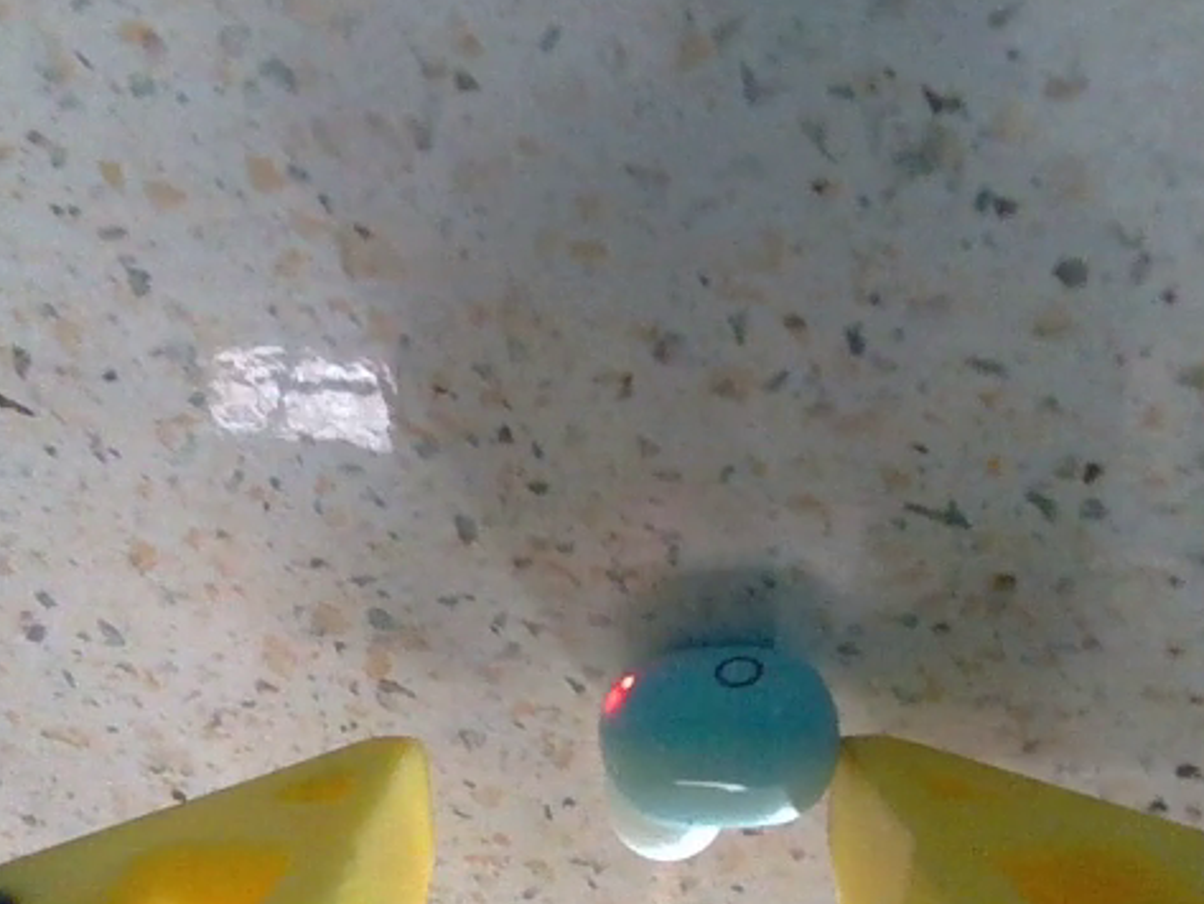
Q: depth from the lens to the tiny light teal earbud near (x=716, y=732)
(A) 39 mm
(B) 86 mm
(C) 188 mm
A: B
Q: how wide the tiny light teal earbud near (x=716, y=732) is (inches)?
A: 0.8 in
